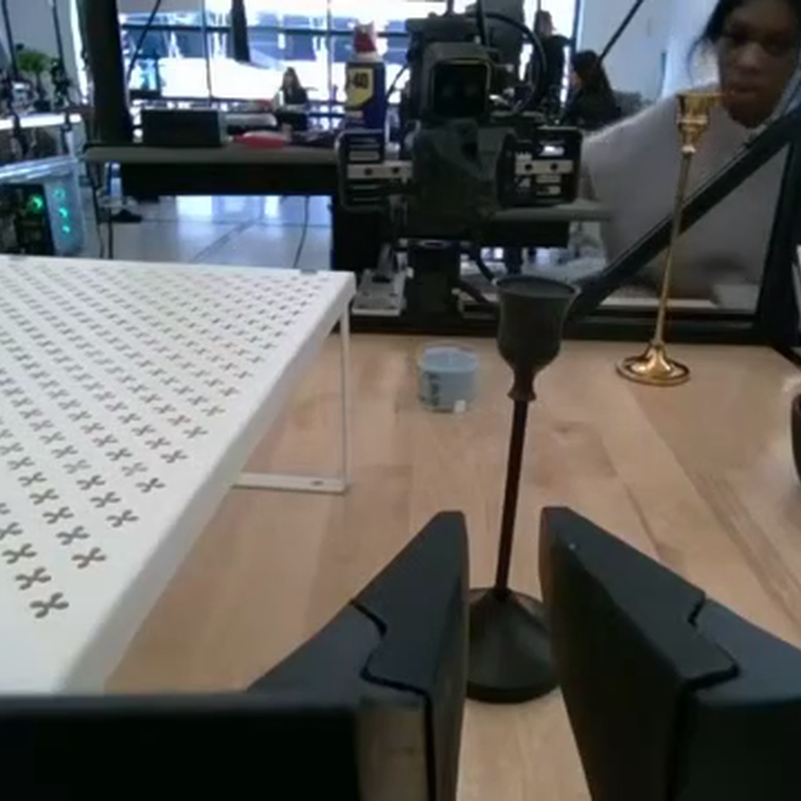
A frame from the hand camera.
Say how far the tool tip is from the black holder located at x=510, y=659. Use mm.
215 millimetres
